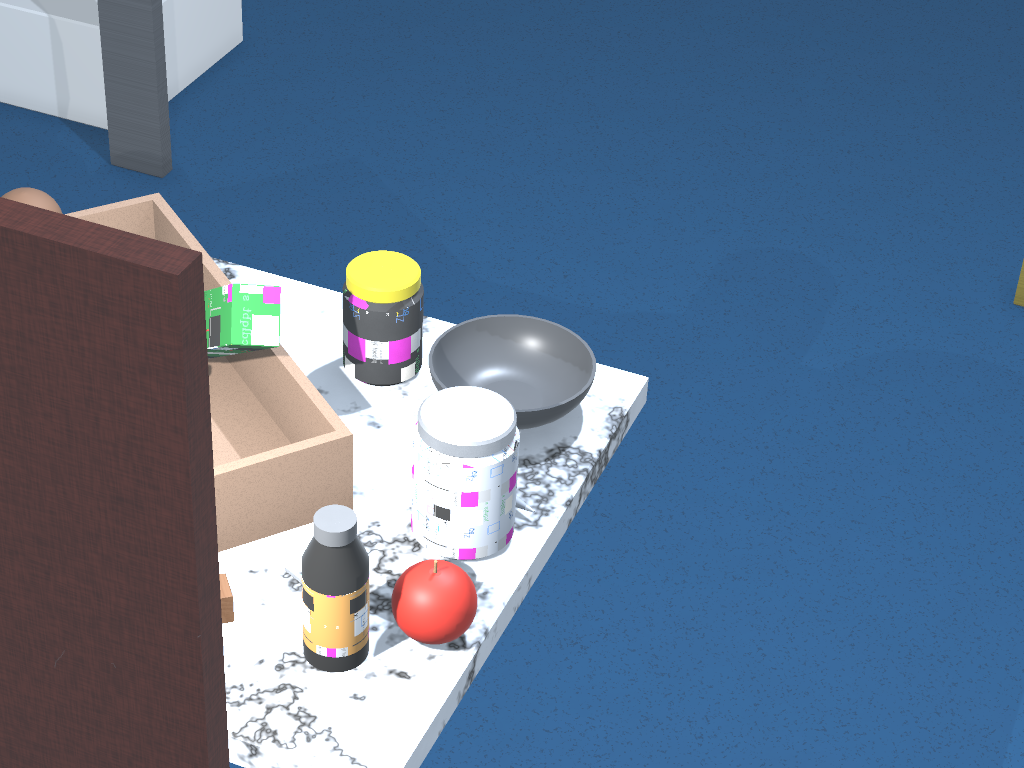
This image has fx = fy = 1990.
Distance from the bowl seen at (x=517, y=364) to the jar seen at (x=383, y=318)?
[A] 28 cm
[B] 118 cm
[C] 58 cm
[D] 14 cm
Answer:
D
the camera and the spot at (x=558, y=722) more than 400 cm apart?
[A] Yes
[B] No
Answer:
B
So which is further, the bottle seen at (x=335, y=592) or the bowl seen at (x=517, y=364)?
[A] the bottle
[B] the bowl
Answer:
B
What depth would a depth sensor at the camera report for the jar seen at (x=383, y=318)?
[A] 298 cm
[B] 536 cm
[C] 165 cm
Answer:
C
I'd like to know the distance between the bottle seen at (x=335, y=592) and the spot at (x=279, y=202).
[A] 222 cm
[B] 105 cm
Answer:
A
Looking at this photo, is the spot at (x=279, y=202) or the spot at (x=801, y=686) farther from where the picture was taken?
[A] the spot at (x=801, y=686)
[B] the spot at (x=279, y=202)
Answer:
B
